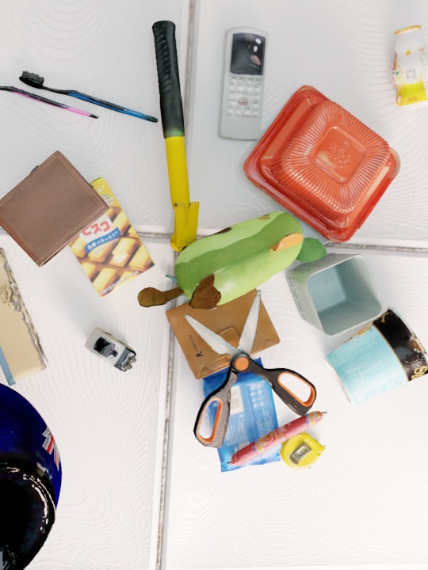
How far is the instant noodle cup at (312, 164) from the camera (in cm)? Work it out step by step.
Opposite edges: (270, 125), (376, 204)
Real span ≈ 17.9 cm
Span in pixels = √((376 − 270)² + (204 − 125)²) = 132 px
Focal length ≈ 730 px
Depth = focal length × real span / span in pixels = 730 × 17.9 / 132 = 99.0 cm
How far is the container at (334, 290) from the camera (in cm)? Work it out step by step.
Opposite edges: (296, 308), (372, 280)
Real span ≈ 11.1 cm
Span in pixels = √((372 − 296)² + (308 − 280)²) = 81 px
Depth = focal length × real span / span in pixels = 730 × 11.1 / 81 = 100.0 cm
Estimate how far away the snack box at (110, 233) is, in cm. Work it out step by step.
Opposite edges: (91, 182), (145, 271)
Real span ≈ 14.0 cm
Span in pixels = √((145 − 91)² + (271 − 182)²) = 104 px
Depth = focal length × real span / span in pixels = 730 × 14.0 / 104 = 98.3 cm
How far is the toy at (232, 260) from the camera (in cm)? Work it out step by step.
Opposite edges: (140, 305), (303, 228)
Real span ≈ 22.8 cm
Span in pixels = √((303 − 140)² + (305 − 228)²) = 180 px
Depth = focal length × real span / span in pixels = 730 × 22.8 / 180 = 92.5 cm
